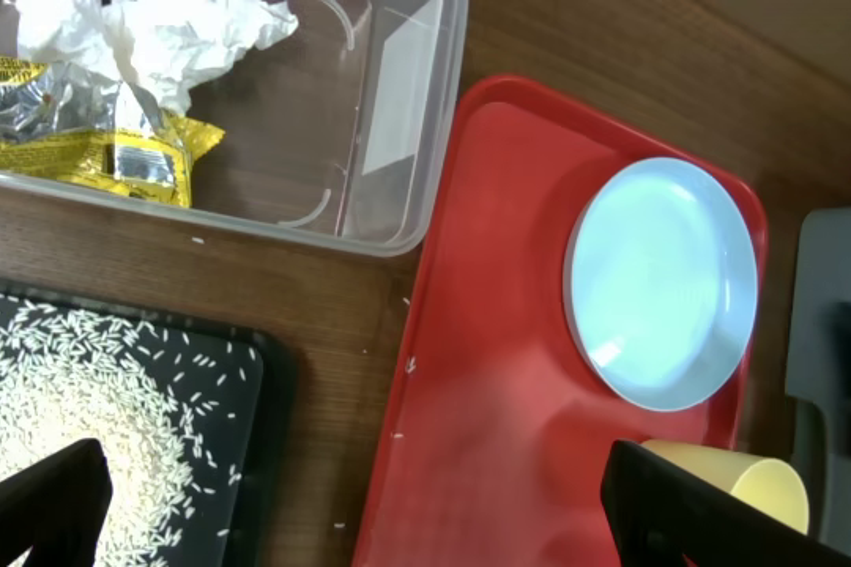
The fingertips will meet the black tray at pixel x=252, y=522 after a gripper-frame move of 60 millimetres left, 173 millimetres down and 127 millimetres forward.
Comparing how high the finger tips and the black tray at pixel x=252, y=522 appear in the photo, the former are higher.
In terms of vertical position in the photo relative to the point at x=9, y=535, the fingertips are further up.
